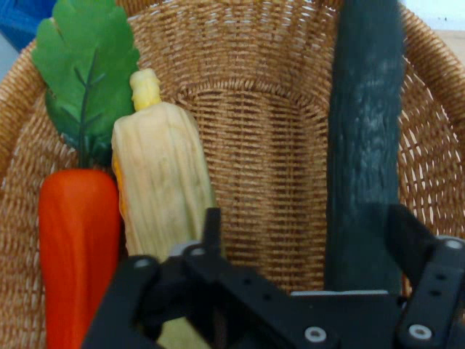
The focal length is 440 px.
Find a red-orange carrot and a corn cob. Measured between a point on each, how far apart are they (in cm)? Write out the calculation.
Red-orange carrot: at (77, 247), depth: about 23.4 cm
Corn cob: at (159, 189), depth: about 23.0 cm
Offset across the image: about 5.3 cm
Depth offset = 23.4 - 23.0 = 0.4 cm
Distance = sqrt(offset across the image^2 + depth offset^2) = sqrt(5.3^2 + 0.4^2) = 5.3 cm
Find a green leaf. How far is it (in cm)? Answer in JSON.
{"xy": [83, 72], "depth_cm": 24.2}
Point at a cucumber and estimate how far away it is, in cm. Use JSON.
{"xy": [362, 145], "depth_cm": 17.8}
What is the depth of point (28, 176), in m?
0.251
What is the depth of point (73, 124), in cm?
25.3
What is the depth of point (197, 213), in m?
0.231
